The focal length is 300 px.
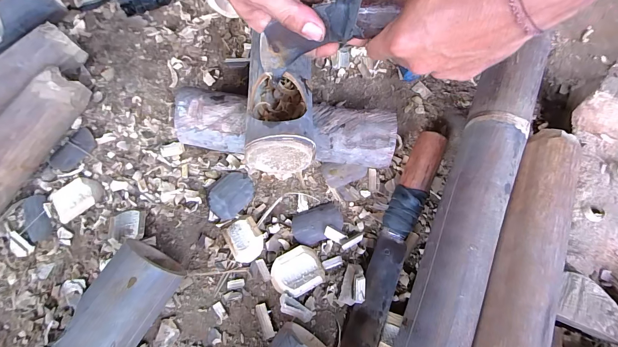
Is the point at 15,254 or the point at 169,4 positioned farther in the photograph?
the point at 169,4

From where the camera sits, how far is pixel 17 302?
0.352 metres

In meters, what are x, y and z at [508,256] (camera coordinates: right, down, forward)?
(0.198, 0.083, 0.296)

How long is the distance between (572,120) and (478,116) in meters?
0.149

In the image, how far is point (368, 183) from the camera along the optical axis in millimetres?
395

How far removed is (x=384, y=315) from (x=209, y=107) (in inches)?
12.40

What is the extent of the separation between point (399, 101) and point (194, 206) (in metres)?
0.316

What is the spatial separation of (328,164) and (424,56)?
19.6 centimetres

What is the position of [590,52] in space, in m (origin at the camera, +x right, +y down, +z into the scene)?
(0.427, -0.183, 0.452)

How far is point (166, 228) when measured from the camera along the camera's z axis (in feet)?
1.219

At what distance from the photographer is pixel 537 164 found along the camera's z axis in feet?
1.048

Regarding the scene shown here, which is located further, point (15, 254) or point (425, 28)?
point (15, 254)

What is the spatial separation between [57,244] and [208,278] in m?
0.197

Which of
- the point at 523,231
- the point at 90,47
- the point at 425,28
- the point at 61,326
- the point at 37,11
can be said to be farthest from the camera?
the point at 90,47

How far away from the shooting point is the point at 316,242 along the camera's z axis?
0.372 meters

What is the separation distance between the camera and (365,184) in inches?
15.61

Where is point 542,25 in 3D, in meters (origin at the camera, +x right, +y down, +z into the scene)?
(0.141, -0.089, 0.179)

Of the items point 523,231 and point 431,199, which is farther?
point 431,199

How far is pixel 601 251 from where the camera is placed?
1.074 feet

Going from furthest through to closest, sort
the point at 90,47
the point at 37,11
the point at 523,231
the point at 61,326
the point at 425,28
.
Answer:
the point at 90,47, the point at 37,11, the point at 61,326, the point at 523,231, the point at 425,28

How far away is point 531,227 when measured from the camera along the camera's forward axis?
11.58 inches

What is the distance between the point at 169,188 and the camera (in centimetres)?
38.4

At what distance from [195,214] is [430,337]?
0.292 metres
